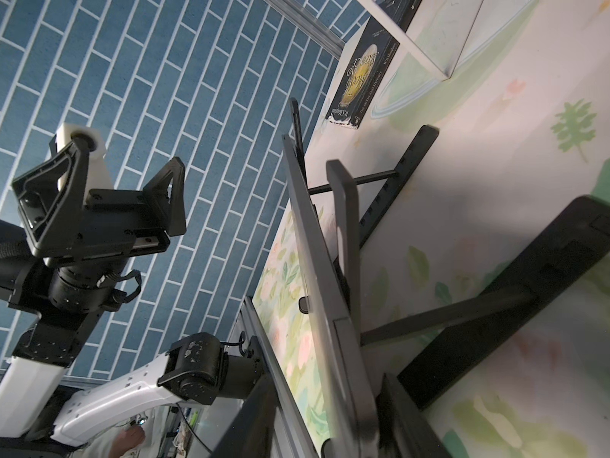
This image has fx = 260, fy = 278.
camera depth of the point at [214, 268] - 72.9 centimetres
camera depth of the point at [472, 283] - 18.6 centimetres
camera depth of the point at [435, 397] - 17.7 centimetres
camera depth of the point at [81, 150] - 20.5 centimetres
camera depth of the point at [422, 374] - 19.1 centimetres
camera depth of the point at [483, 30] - 26.8 centimetres
